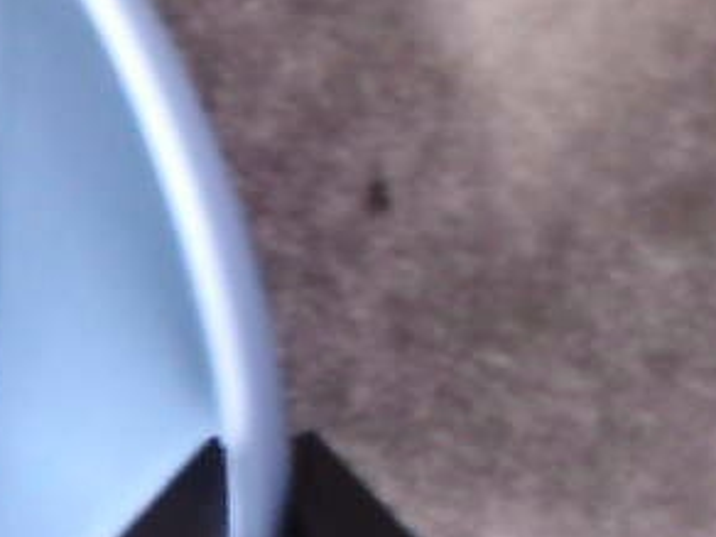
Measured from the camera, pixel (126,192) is 13.1 cm away.
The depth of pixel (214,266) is 10.7 cm.
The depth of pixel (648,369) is 11.2 cm.
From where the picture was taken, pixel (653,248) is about 11.0 cm away.
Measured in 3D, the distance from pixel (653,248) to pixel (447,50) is 2.9 cm.
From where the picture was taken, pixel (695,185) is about 10.7 cm away.
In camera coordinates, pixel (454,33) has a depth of 11.4 cm.
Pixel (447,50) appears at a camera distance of 11.5 cm.
